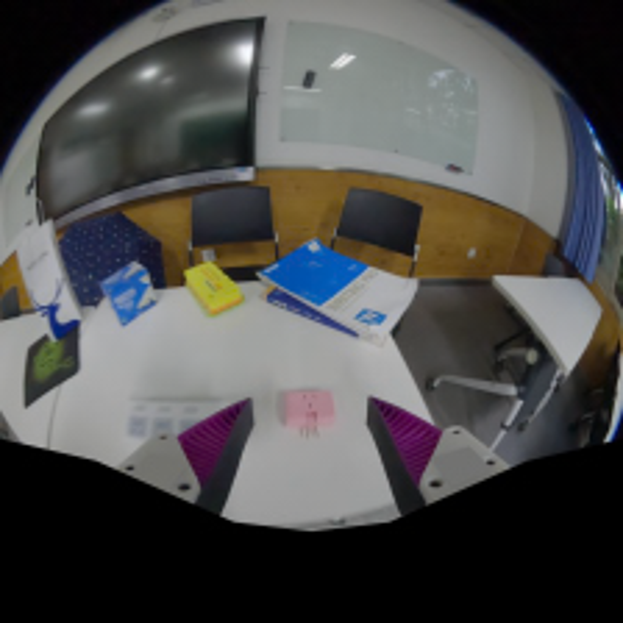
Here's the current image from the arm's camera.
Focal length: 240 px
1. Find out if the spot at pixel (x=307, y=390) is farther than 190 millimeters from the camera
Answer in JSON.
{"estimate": true}
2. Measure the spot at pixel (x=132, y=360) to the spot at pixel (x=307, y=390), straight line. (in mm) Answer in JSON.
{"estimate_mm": 331}
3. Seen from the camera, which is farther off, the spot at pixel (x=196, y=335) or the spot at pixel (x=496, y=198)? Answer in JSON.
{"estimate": "spot at pixel (x=496, y=198)"}
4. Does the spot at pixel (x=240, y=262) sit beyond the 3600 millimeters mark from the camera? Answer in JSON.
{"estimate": false}
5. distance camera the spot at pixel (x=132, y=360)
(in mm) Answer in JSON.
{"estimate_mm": 355}
